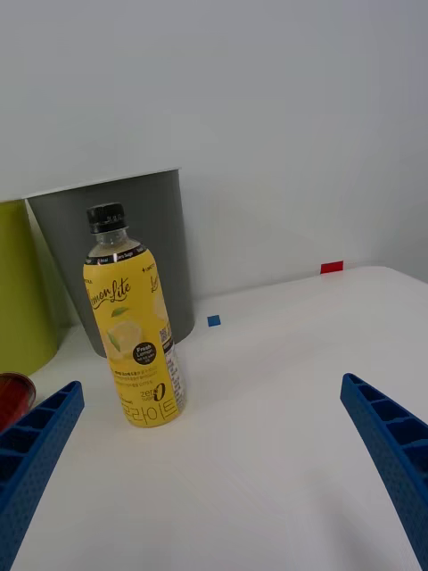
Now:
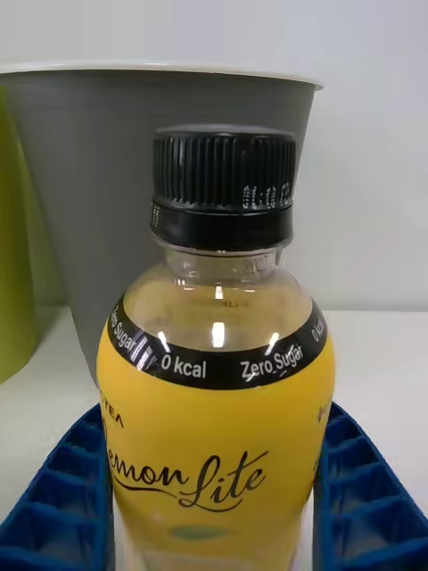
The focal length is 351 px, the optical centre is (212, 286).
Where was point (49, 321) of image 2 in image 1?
[62, 336]
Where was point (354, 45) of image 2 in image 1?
[206, 137]
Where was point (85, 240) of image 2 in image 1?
[79, 262]
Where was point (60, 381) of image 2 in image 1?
[77, 358]
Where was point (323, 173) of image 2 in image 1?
[212, 206]
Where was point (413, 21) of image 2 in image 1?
[232, 120]
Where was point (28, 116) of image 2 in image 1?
[45, 211]
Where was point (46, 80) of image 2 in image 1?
[53, 195]
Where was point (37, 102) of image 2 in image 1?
[49, 204]
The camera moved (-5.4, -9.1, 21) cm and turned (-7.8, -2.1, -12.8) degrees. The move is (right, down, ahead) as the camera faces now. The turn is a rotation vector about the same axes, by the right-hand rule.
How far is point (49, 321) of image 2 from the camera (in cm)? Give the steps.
Same point in image 1: (62, 336)
Lens distortion: small
Corrected for the turn = (62, 336) rotated by (7.8, 2.1, 12.8) degrees = (76, 256)
Parallax in y = 256 - 321 = -65 px
Pixels from centre = 256 - 286 = -30 px
Depth = (focal length * move down - pixels from centre * move ahead) / parallax = (351 * (-9.1) - (-30) * 21) / (-65) = (-3194.1 - (-630)) / (-65) = -2564.1 / (-65) = 39.4 cm
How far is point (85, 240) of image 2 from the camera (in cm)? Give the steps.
Same point in image 1: (79, 262)
Lens distortion: small
Corrected for the turn = (79, 262) rotated by (7.8, 2.1, 12.8) degrees = (104, 186)
Parallax in y = 186 - 240 = -54 px
Pixels from centre = 186 - 286 = -100 px
Depth = (focal length * move down - pixels from centre * move ahead) / parallax = (351 * (-9.1) - (-100) * 21) / (-54) = (-3194.1 - (-2100)) / (-54) = -1094.1 / (-54) = 20.3 cm
